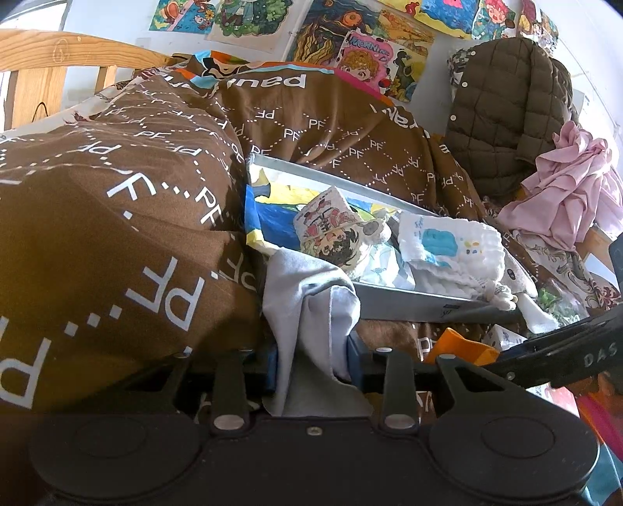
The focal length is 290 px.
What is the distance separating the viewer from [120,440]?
44mm

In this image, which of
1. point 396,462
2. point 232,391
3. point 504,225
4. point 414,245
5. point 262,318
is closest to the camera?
point 396,462

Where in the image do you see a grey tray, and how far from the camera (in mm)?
(409,308), 219 mm

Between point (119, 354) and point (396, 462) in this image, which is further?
point (119, 354)

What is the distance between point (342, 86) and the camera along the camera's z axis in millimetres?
600

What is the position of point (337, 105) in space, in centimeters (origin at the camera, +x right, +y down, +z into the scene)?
(4.6, -34.3, 54.7)

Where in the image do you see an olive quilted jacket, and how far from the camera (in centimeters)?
(506, 117), 67.5 centimeters

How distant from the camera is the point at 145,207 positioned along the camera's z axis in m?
0.121

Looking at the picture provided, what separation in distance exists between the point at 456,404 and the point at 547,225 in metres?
0.696

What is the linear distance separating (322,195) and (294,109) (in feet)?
1.100

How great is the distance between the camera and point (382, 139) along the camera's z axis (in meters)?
0.589

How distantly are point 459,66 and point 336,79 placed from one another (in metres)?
0.577

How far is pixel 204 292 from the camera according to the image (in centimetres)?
12.2

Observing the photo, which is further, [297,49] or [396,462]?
[297,49]

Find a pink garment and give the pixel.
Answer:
(565, 187)

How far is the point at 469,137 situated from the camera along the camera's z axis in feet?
2.563

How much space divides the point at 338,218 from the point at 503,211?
0.631 meters

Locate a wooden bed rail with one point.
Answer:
[58,51]

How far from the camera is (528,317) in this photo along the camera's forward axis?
254mm

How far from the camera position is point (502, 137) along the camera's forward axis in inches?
27.92

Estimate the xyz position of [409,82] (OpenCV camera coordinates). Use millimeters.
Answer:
(381, -751, 963)

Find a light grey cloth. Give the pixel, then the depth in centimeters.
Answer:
(308, 296), 14.0 centimeters
